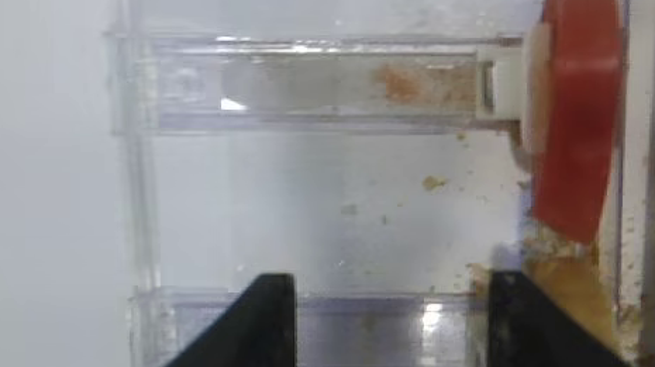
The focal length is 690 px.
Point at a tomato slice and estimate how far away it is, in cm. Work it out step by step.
Pixel: (585, 79)
Edge pixels: (550, 103), (618, 107)
Span in pixels = sqrt((618 - 550)**2 + (107 - 103)**2) = 68 px
Real span ~ 1.7 cm
Depth = focal length * real span / span in pixels = 690 * 1.7 / 68 = 17.2 cm
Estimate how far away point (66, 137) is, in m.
0.264
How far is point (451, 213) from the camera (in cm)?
26.5
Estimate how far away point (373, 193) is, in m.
0.264
